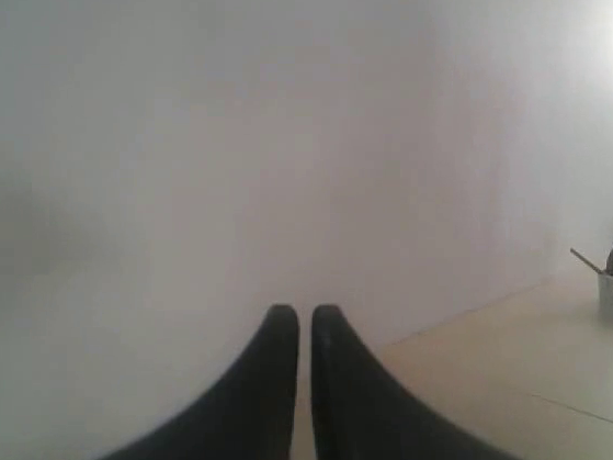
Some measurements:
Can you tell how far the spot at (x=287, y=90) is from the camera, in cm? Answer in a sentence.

The spot at (x=287, y=90) appears at a camera distance of 75.8 centimetres.

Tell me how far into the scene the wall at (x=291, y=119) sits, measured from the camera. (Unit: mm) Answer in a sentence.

The distance between the lens and the wall at (x=291, y=119) is 774 millimetres.

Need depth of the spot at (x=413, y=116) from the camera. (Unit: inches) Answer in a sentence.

The distance between the lens and the spot at (x=413, y=116) is 37.1 inches.

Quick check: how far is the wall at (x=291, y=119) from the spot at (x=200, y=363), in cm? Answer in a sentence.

The Euclidean distance from the wall at (x=291, y=119) to the spot at (x=200, y=363) measures 36.8 centimetres.

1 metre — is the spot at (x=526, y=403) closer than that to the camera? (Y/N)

Y

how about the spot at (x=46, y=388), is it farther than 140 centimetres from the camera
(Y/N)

N

